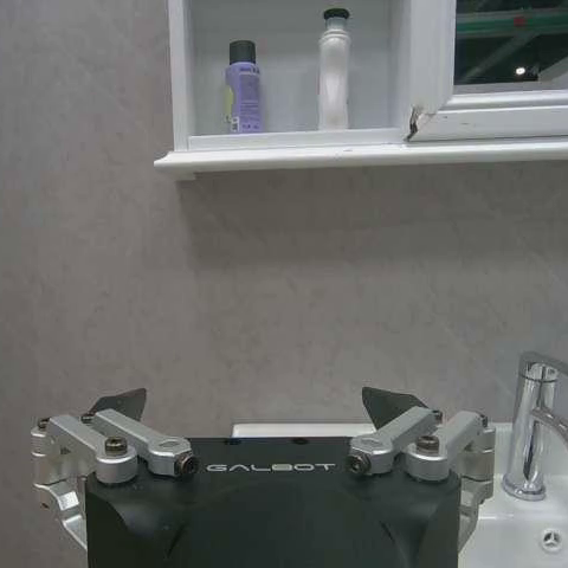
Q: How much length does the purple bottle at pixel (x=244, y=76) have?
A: 112 millimeters
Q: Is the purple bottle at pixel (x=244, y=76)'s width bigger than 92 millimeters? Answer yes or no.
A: no
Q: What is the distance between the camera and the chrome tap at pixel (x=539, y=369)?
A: 559 millimeters
